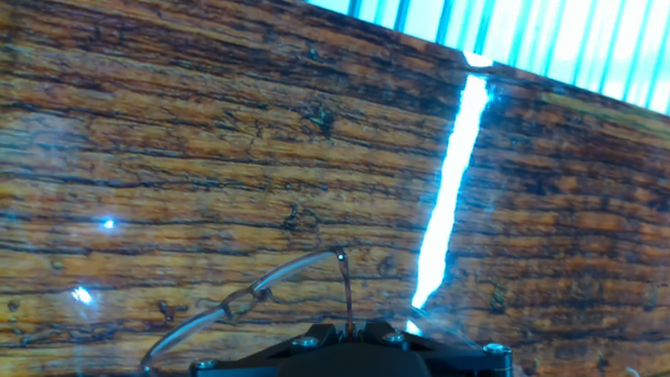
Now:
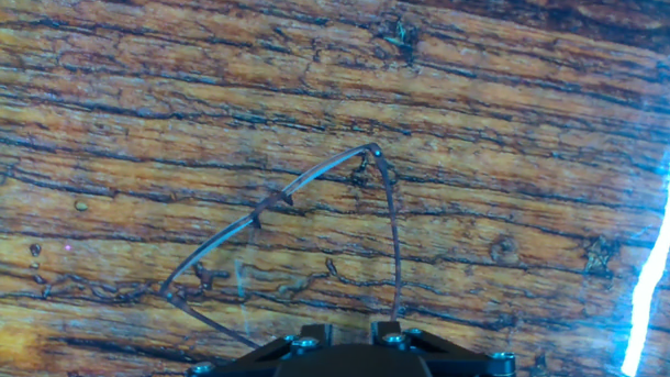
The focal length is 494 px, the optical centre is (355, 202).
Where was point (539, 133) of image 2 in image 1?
[411, 185]
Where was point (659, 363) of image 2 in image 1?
[477, 330]
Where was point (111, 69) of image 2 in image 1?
[84, 147]
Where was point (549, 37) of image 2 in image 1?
[420, 118]
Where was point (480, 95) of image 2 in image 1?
[375, 159]
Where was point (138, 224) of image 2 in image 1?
[110, 275]
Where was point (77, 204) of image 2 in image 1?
[53, 264]
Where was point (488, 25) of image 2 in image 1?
[381, 110]
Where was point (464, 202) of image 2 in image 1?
[363, 236]
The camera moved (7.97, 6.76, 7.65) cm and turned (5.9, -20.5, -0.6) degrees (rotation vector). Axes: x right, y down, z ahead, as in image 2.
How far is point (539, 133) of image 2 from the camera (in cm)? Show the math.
In image 1: (411, 185)
Lens distortion: small
Without the rotation = (411, 185) rotated by (-5.9, 20.5, 0.6) degrees = (607, 239)
Shift in y = 239 - 133 = 106 px
Pixels from centre = 239 - 202 = 37 px
Depth = (focal length × move down - pixels from centre × move ahead) / shift = (494 × 6.76 - 37 × 7.65) / 106 = (3339.44 - 283.05) / 106 = 3056.39 / 106 = 28.8 cm
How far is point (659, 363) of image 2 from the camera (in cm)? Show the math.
In image 1: (477, 330)
Lens distortion: small
Without the rotation = (477, 330) rotated by (-5.9, 20.5, 0.6) degrees = (700, 418)
Shift in y = 418 - 363 = 55 px
Pixels from centre = 418 - 202 = 216 px
Depth = (focal length × move down - pixels from centre × move ahead) / shift = (494 × 6.76 - 216 × 7.65) / 55 = (3339.44 - 1652.4) / 55 = 1687.04 / 55 = 30.7 cm
